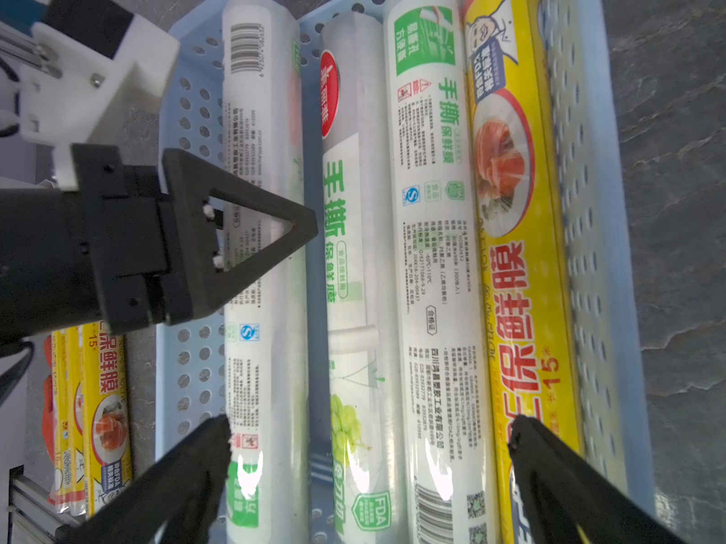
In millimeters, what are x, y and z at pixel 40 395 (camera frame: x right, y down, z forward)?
(-526, 188, 507)

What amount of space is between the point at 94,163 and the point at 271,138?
84 mm

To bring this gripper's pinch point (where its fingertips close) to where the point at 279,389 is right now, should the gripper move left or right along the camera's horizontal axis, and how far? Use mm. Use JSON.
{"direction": "left", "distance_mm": 48}

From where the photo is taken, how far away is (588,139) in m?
0.10

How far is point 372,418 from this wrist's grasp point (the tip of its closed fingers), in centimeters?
7.8

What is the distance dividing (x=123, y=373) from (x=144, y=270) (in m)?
0.36

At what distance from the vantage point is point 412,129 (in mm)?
162

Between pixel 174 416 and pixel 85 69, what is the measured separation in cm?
18.9

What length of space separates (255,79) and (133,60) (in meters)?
0.06

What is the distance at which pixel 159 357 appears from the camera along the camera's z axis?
20.6 centimetres

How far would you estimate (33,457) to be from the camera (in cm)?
51.1

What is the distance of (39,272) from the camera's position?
4.09 inches

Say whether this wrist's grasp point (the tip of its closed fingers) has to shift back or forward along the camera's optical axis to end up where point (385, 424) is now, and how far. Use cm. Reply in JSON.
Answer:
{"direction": "forward", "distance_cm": 7.2}

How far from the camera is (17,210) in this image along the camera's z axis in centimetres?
10.5

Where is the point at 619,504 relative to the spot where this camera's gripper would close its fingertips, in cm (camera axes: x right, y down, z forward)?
(5.1, -0.5, -3.4)

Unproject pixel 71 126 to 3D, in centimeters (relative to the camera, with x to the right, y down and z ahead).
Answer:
(-11.5, -5.4, 12.1)

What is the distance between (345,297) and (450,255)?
0.06 metres

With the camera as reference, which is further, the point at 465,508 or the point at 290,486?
the point at 290,486

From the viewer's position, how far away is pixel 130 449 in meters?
0.37

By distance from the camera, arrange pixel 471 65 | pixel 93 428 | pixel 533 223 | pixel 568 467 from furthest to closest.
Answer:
pixel 93 428
pixel 471 65
pixel 533 223
pixel 568 467

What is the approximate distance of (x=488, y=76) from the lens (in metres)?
0.15

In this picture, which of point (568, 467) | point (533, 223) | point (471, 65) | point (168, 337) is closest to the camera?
point (568, 467)

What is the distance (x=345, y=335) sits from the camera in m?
0.18

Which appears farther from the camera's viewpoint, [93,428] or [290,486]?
[93,428]

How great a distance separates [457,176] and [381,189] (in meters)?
0.04

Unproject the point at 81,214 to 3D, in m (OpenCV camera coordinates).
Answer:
(-0.103, -0.020, 0.113)

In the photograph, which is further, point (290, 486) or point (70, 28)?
point (290, 486)
